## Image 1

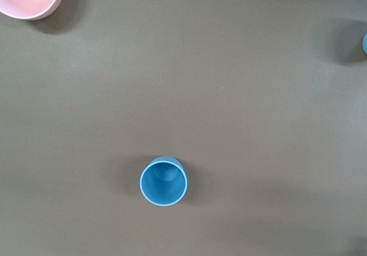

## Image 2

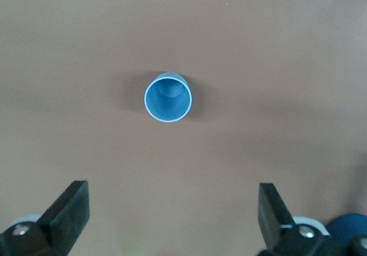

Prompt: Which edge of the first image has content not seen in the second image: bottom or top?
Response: Top.

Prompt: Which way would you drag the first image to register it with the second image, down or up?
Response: Up.

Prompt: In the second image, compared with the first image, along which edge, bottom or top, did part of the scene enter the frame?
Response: Bottom.

